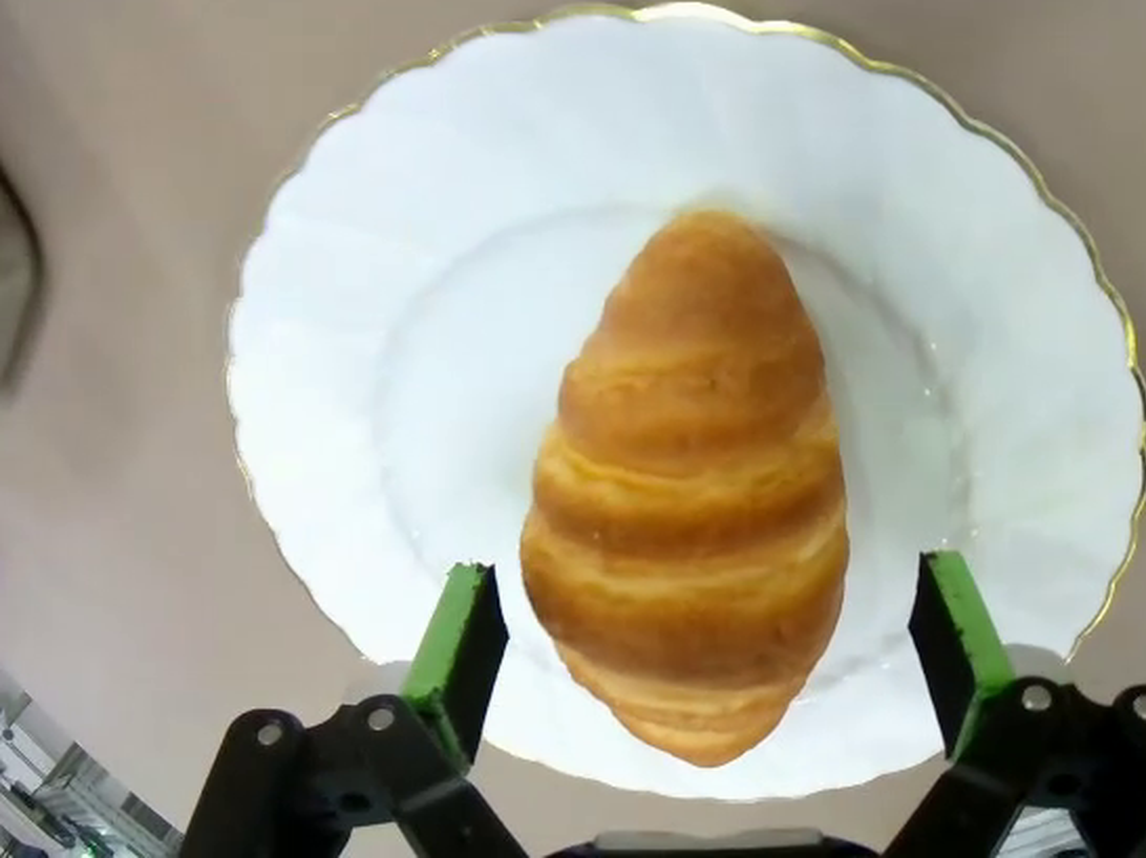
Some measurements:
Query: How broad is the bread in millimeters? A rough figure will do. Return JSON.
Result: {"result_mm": 62}
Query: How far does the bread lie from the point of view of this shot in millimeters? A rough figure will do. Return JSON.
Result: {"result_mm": 129}
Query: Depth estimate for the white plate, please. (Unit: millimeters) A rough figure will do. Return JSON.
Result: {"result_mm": 146}
